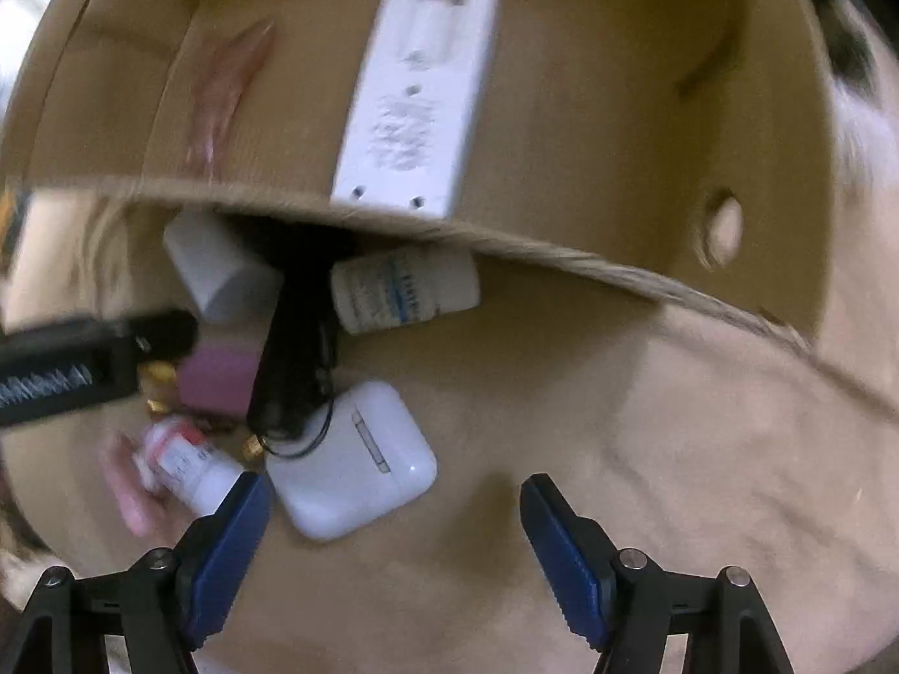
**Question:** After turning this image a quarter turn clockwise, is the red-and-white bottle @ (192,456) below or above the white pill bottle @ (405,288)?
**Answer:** above

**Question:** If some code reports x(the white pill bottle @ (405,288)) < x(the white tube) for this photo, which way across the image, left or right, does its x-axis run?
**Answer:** left

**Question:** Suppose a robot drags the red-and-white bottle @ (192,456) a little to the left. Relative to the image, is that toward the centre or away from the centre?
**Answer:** away from the centre

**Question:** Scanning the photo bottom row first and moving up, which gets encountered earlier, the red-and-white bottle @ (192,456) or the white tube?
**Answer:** the red-and-white bottle

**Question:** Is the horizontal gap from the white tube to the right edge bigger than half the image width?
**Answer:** yes

